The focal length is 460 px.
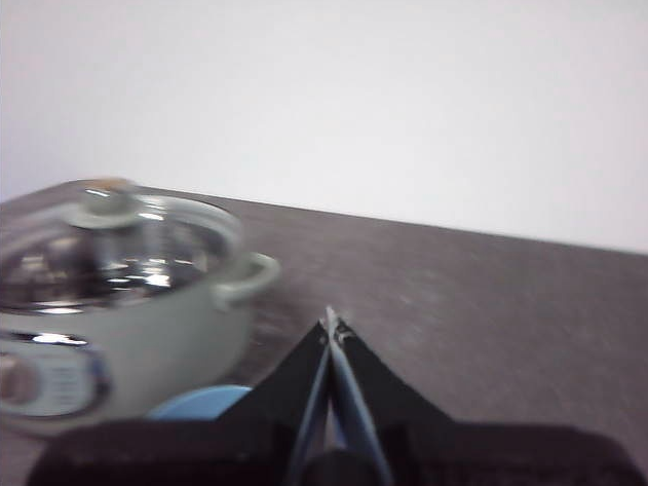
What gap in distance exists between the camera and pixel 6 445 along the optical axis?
1.272 ft

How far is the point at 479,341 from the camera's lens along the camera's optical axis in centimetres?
52.1

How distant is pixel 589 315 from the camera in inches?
22.40

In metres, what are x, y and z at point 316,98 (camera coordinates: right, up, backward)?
(-0.012, 0.252, -0.807)

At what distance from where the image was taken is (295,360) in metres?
0.102

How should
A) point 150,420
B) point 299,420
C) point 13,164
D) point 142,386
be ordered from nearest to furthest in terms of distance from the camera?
point 150,420 < point 299,420 < point 142,386 < point 13,164

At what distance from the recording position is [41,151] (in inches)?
41.80

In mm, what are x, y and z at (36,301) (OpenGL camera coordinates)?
(-268, -55, -439)

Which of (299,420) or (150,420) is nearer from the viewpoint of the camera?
(150,420)

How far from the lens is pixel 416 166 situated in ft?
2.626

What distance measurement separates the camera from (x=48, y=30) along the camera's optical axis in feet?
3.021

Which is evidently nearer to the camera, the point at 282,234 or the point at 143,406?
the point at 143,406

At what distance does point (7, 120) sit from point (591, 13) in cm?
115.4

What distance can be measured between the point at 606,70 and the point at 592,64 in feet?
0.070

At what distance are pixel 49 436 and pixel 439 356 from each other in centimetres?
36.6

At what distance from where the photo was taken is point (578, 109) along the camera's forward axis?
0.675 metres

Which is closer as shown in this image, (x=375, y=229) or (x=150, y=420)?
(x=150, y=420)

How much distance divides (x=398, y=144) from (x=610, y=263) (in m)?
0.378

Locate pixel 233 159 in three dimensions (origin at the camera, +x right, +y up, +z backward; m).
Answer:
(-0.178, 0.165, -0.918)

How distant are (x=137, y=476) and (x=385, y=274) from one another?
62.4 cm

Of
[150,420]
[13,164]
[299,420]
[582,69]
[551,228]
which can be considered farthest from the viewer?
[13,164]

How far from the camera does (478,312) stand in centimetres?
57.5

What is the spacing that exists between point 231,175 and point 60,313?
0.635 meters
